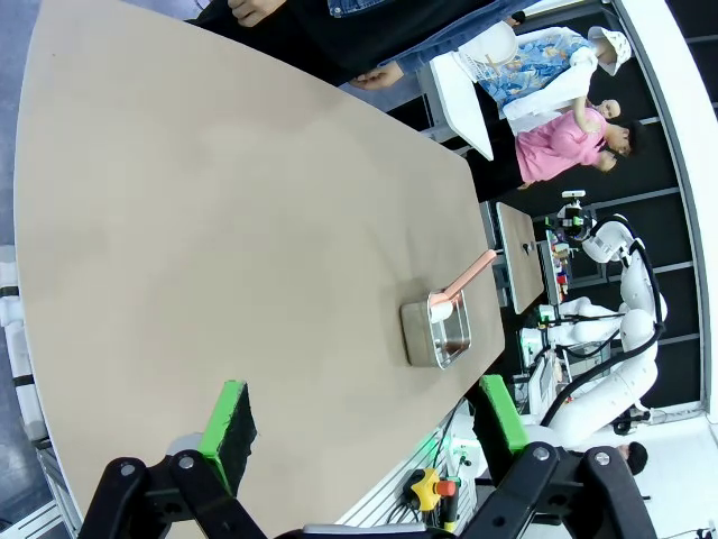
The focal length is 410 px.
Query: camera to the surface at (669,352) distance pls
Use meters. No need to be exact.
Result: Roughly 3.42 m.
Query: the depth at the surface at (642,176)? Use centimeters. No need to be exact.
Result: Its depth is about 344 cm.
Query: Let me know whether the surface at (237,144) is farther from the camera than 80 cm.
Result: No.
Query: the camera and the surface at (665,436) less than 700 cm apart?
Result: Yes.
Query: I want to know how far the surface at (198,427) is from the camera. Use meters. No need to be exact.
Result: Roughly 0.31 m.
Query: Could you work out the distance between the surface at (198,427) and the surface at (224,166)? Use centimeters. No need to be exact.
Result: About 25 cm, straight-line.
